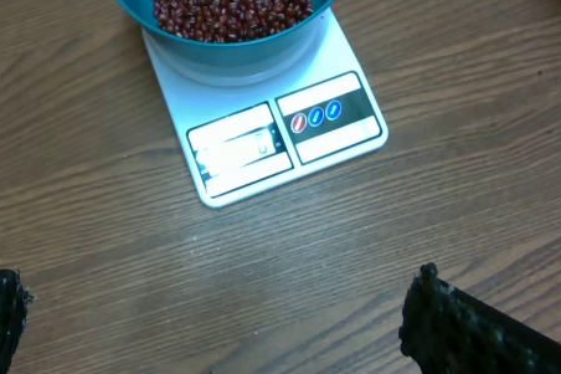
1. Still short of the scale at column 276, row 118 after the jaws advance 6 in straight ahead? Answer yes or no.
Yes
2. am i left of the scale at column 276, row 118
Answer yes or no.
Yes
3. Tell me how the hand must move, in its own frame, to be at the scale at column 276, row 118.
Right 1.6 in / down 1.6 in / forward 8.6 in
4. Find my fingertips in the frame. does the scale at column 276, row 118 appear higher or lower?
Higher
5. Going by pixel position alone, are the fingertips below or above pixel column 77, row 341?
Above
